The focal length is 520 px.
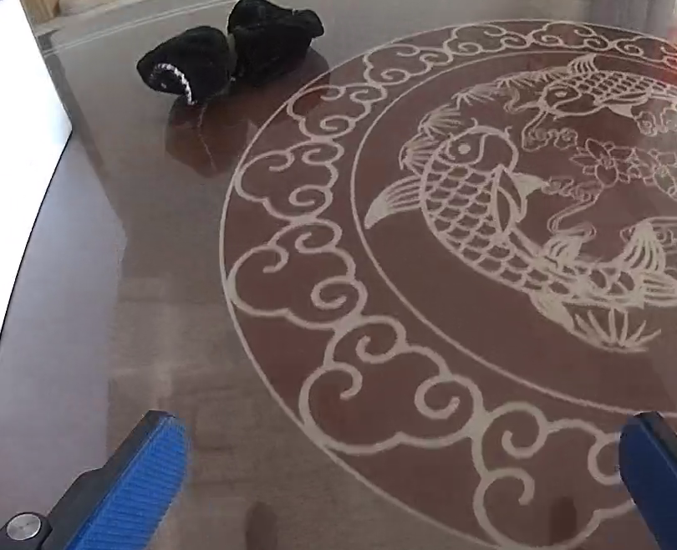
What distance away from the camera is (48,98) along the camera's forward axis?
0.262 meters

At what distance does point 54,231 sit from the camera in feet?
0.748

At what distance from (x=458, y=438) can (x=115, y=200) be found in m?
0.192

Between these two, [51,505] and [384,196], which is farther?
[384,196]

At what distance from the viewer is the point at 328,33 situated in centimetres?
32.0

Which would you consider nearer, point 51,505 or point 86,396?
point 51,505

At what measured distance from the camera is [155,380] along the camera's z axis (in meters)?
0.169

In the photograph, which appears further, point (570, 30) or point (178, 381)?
point (570, 30)

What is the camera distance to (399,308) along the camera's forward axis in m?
0.175

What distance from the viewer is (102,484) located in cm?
8.1

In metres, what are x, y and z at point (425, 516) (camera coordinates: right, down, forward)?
(0.023, 0.067, 0.130)

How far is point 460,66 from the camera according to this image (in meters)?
0.273

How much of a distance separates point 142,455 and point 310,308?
0.314 feet

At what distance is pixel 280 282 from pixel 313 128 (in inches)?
3.79

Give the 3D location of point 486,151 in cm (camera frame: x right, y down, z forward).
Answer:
(6.7, -5.7, 22.2)

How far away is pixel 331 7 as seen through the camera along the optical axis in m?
0.350

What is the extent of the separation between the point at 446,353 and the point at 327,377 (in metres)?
0.039

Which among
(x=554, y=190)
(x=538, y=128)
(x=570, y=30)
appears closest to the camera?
(x=554, y=190)

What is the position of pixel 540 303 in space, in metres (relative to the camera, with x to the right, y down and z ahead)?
(0.070, 0.010, 0.168)

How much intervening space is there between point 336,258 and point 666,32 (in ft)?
1.045

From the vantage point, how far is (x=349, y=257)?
0.192m

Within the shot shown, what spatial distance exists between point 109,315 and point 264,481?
95 millimetres

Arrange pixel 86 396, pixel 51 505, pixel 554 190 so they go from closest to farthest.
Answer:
pixel 51 505, pixel 86 396, pixel 554 190
